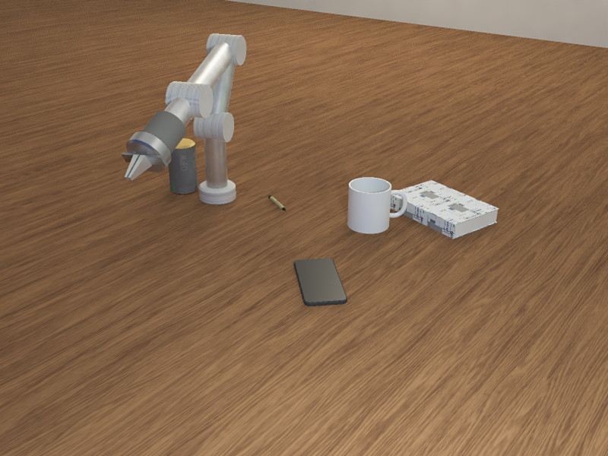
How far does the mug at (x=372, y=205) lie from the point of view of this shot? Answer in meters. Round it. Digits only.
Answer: 1.5
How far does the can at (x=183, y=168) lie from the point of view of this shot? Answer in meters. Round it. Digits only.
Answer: 1.6
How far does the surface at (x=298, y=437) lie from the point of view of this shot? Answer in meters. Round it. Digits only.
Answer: 0.9
